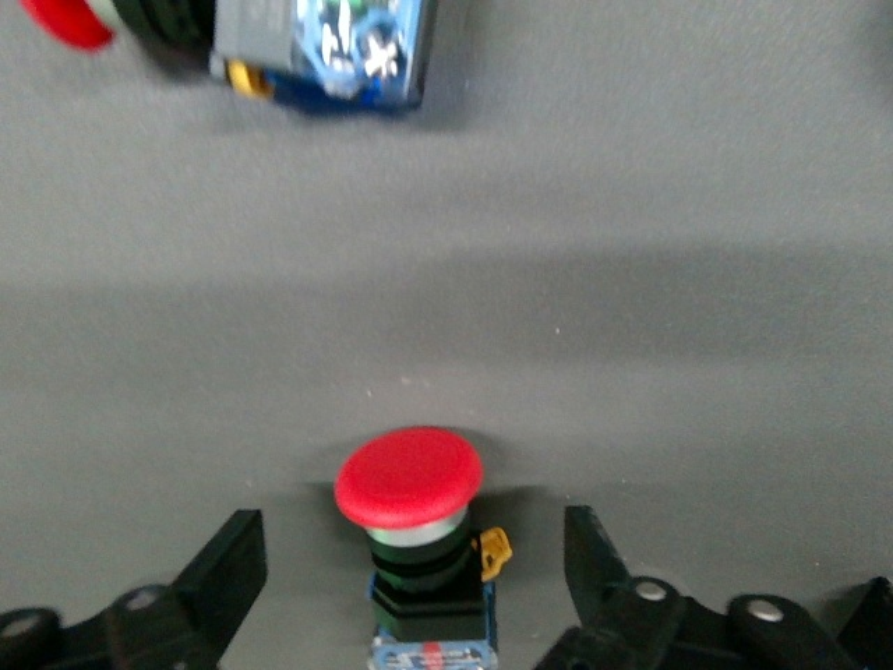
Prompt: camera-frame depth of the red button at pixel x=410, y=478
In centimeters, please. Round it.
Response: ~14 centimetres.

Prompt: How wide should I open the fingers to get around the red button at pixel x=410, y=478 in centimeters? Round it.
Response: ~4 centimetres.

